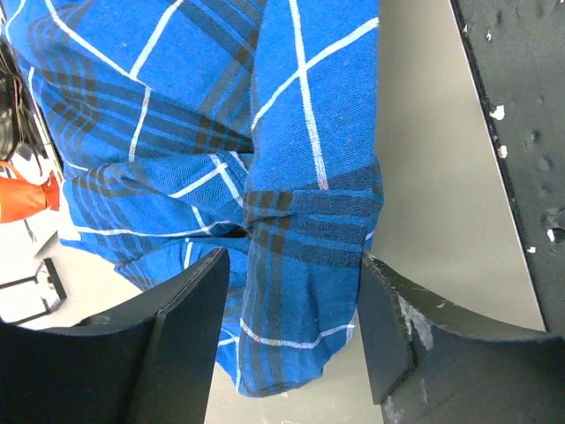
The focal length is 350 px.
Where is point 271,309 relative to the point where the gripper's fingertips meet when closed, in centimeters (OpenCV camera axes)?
(-0.7, 2.1, -0.8)

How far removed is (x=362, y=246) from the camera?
0.13 m

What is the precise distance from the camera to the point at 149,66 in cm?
17.4

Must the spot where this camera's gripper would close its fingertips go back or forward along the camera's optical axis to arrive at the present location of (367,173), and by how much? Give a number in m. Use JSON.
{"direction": "back", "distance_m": 0.027}

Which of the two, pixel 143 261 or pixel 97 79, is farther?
pixel 143 261

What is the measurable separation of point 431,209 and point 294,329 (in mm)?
88

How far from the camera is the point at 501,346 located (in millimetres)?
44

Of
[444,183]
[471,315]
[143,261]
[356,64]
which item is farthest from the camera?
[143,261]

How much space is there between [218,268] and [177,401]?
0.05 metres

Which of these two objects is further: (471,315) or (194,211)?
(194,211)

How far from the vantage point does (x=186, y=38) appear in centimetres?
16.8

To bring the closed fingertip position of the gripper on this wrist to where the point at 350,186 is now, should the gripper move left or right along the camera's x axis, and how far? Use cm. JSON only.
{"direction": "right", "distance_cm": 2.2}

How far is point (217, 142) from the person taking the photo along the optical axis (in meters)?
0.21

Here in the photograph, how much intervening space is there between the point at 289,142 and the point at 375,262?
5.4 centimetres

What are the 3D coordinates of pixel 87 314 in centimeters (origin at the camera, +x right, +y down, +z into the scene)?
(-27.3, 14.0, 46.9)

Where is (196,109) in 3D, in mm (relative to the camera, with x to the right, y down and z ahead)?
(-48, -54, 181)

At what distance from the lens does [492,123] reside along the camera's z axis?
145 millimetres

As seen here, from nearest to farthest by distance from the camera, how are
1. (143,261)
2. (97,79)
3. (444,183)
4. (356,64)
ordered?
(356,64) → (444,183) → (97,79) → (143,261)

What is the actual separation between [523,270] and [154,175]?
187 mm

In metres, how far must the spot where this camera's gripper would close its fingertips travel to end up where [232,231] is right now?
0.09

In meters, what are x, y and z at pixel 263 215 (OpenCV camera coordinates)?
(-0.009, 0.001, 0.136)

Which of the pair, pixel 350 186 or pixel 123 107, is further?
pixel 123 107

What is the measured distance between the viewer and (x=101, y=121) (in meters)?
0.22

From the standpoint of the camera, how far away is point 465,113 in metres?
0.15

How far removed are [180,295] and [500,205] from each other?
0.450ft

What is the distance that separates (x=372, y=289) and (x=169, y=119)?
0.16m

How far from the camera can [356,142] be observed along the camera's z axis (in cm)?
12.1
